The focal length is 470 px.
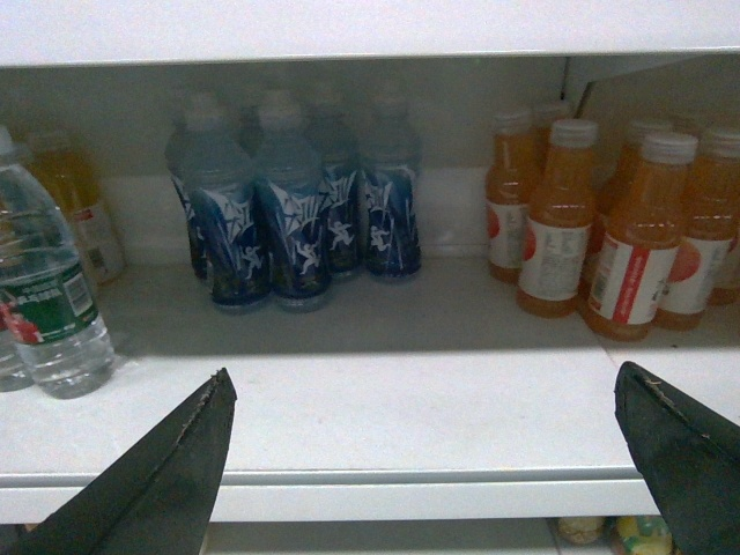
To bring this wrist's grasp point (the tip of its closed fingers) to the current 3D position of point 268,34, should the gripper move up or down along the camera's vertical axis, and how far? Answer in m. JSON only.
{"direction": "up", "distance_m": 0.133}

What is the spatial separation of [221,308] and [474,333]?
0.274 m

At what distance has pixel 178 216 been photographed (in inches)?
23.16

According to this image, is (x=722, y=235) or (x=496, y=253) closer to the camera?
(x=722, y=235)

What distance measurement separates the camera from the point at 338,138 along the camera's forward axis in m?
0.491

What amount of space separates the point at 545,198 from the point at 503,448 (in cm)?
23.6

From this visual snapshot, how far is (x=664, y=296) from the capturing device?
0.456 meters

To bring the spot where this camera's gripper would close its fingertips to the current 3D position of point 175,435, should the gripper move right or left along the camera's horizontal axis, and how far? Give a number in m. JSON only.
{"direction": "left", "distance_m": 0.043}

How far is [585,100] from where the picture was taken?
50.2 cm

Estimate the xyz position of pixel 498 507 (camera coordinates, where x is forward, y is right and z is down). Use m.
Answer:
(0.333, 0.085, 0.158)

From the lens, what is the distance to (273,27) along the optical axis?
0.654 feet

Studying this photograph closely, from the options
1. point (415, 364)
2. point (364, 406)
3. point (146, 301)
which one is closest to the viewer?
point (364, 406)

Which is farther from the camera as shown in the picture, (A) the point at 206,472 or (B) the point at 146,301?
(B) the point at 146,301

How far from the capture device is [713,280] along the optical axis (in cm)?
44.2

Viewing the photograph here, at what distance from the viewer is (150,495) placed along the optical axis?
6.9cm

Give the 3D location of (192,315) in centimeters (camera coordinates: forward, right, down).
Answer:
(51.3, -20.6, 3.0)

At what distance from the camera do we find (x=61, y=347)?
37.5cm

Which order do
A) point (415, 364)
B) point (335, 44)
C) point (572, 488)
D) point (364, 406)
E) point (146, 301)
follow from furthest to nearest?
1. point (146, 301)
2. point (415, 364)
3. point (364, 406)
4. point (572, 488)
5. point (335, 44)

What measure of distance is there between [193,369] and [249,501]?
15.1 centimetres

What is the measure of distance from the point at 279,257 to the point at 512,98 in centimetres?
31.1

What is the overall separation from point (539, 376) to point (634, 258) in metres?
0.135

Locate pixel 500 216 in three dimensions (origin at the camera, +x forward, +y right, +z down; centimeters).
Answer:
(51.3, 13.2, -7.8)

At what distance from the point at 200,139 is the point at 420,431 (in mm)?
334

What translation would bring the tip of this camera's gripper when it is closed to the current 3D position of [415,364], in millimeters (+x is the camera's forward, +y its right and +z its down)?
(333, 24, 49)

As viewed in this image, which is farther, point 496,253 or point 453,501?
point 496,253

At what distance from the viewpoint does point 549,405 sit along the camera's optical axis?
0.383 meters

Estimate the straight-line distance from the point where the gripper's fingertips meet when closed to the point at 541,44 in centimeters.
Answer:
17.5
